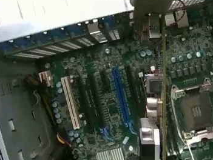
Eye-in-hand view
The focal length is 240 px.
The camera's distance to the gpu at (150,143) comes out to 13.3 cm.
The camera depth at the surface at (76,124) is 39.3 cm.
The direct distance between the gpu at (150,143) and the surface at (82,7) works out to 16.3 cm.
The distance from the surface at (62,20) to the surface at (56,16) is 0.7 cm.
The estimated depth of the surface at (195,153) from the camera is 38.4 cm.
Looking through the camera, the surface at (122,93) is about 39.3 cm away.
